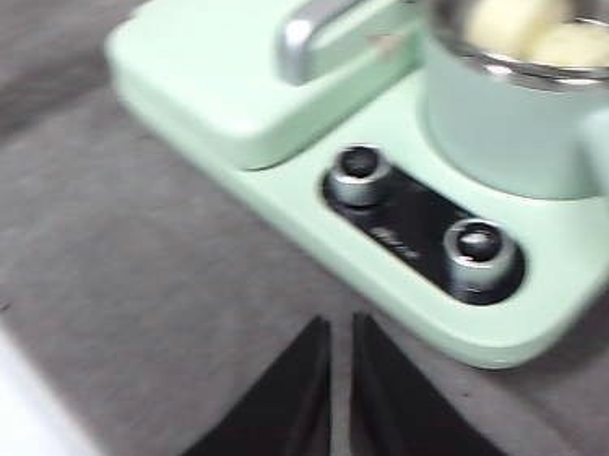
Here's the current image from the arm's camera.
At what distance from the camera does the spot at pixel (x=54, y=378) appear? Give it in inches.
Answer:
Approx. 17.1 inches.
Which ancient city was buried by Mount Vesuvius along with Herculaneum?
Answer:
Pompeii
What's the distance to the point @ (x=539, y=25) from the camera position? Give it in inches.
Answer:
Approx. 15.5 inches.
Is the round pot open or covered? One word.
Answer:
Open
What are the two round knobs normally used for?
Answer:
Adjusting the appliance's settings
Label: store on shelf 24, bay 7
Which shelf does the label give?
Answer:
Shelf 24
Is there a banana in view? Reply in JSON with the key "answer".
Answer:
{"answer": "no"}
